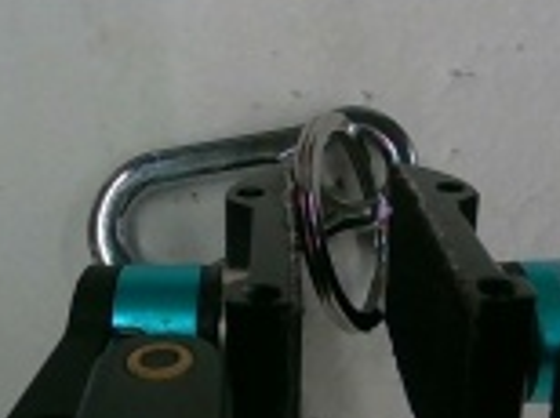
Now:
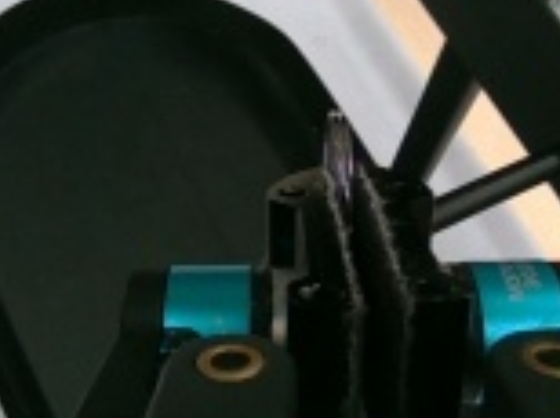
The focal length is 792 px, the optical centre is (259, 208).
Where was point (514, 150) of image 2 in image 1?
out of view
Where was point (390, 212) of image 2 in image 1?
on the gripper
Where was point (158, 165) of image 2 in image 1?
out of view
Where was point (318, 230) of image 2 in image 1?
on the gripper
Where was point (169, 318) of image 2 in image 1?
on the gripper
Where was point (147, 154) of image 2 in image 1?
out of view
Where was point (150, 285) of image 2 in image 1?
on the gripper
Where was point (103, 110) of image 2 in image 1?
out of view
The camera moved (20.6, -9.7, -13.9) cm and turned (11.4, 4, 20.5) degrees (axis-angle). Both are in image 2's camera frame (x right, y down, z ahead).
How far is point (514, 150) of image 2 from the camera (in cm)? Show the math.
Match in image 1: out of view, so can't triangulate
Depth by eye: about 34.5 cm
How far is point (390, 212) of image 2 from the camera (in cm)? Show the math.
Match in image 1: it moves with the camera, so can't triangulate
Depth by eye: about 9.4 cm
